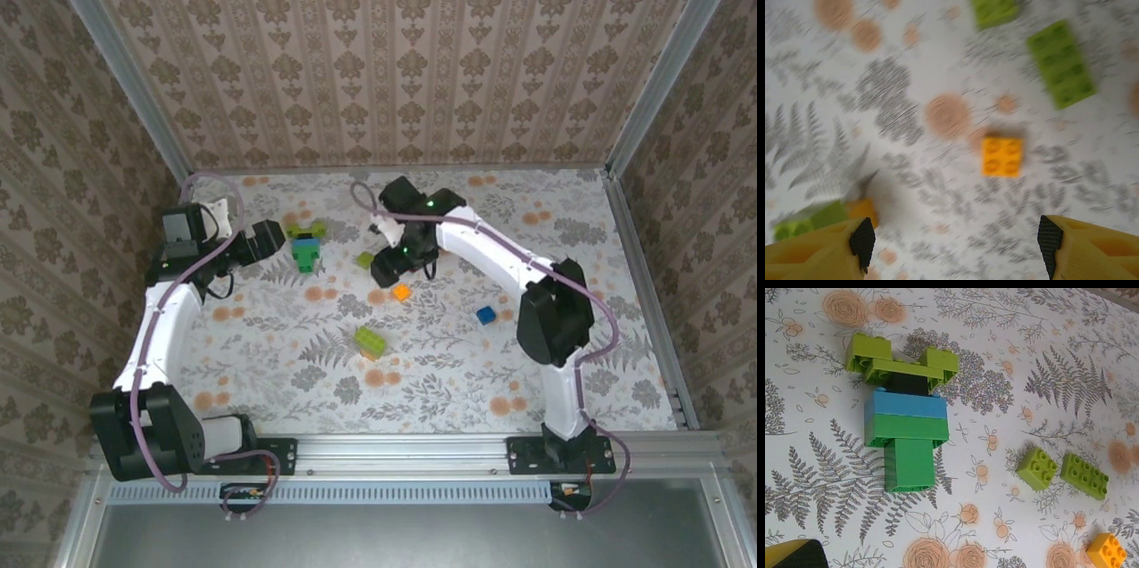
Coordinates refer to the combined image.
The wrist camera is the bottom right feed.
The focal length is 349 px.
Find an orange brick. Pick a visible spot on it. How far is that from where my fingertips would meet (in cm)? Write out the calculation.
Where the fingertips would meet: at (994, 553), depth ≈ 9.4 cm
Orange brick: at (1106, 553), depth ≈ 36.3 cm
Ahead = object depth - fingertip depth = 36.3 - 9.4 = 26.9 cm
Right of the fingertips ≈ 12.3 cm
Down from the fingertips ≈ 9.9 cm
Straight-line distance = √(ahead² + right² + down²) = √(26.9² + 12.3² + 9.9²) = 31.2 cm
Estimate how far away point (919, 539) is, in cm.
29.0
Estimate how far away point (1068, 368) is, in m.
0.461
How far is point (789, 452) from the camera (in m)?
0.260
